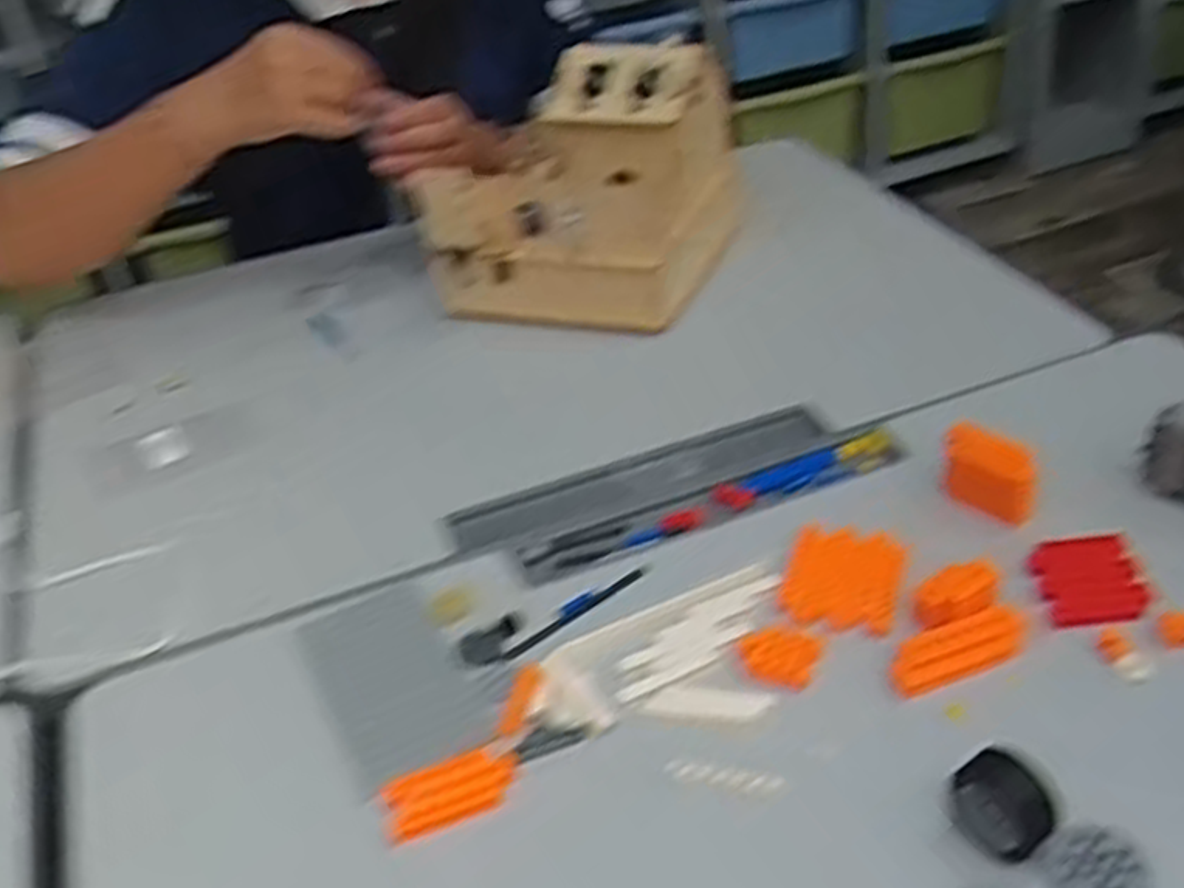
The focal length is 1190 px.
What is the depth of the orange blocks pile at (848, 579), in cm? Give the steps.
Endpoints: (783, 570), (899, 594)
True size ≈ 6.2 cm
Apparent size = √((899 - 783)² + (594 - 570)²) = 118 px
Distance = focal length × true size / apparent size = 1190 × 6.2 / 118 = 62.5 cm
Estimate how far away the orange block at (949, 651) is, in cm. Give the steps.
Endpoints: (889, 676), (1026, 624)
True size ≈ 7.1 cm
Apparent size = √((1026 - 889)² + (676 - 624)²) = 147 px
Distance = focal length × true size / apparent size = 1190 × 7.1 / 147 = 57.5 cm
